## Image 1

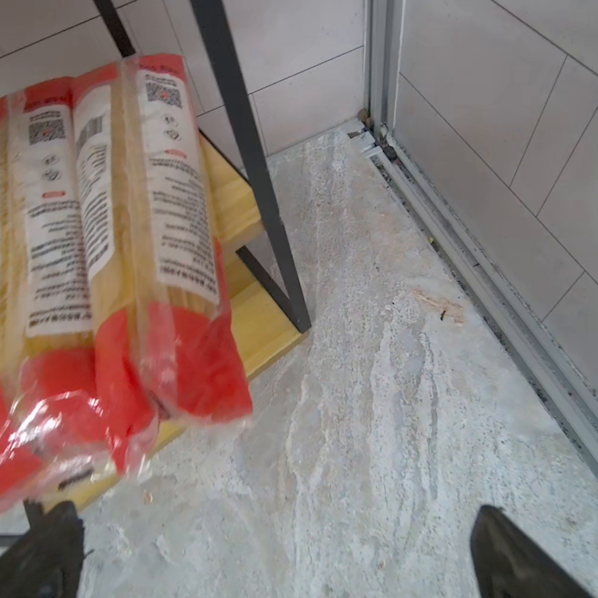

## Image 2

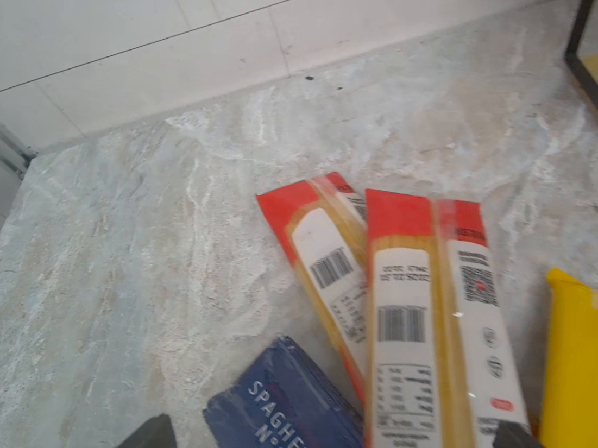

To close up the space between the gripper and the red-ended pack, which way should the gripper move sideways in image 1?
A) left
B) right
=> A
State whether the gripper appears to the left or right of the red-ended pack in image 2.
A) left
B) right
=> A
